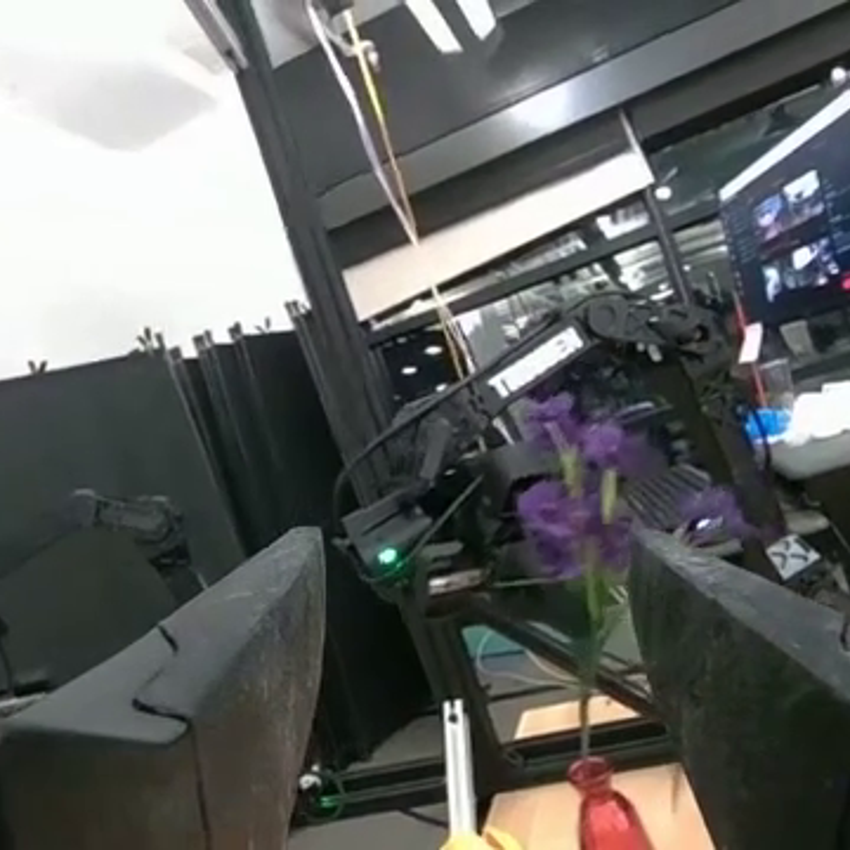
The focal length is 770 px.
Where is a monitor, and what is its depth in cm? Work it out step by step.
Location: (803, 201)
Endpoints: (785, 140), (829, 307)
Apparent size = sqrt((829 - 785)^2 + (307 - 140)^2) = 173 px
Actual size ≈ 30.0 cm
Distance from the camera = focal length * actual size / apparent size = 770 * 30.0 / 173 = 133.5 cm
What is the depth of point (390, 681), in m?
3.20
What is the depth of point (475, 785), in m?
0.80
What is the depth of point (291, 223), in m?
0.80
